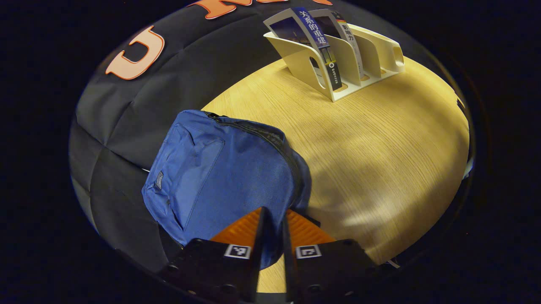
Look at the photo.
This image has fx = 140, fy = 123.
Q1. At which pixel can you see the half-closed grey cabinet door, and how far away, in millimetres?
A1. I can't spot any half-closed grey cabinet door.

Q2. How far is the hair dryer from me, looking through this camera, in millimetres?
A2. No hair dryer in view, so I can't say.

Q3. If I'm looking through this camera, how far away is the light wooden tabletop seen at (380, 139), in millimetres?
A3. The light wooden tabletop seen at (380, 139) sits about 170 mm away.

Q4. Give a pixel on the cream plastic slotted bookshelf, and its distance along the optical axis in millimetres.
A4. (340, 62), 197 mm

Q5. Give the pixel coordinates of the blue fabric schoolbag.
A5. (219, 169)

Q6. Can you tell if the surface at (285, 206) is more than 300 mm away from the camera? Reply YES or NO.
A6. NO

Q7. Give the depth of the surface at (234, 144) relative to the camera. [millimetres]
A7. Roughly 205 mm from the viewpoint.

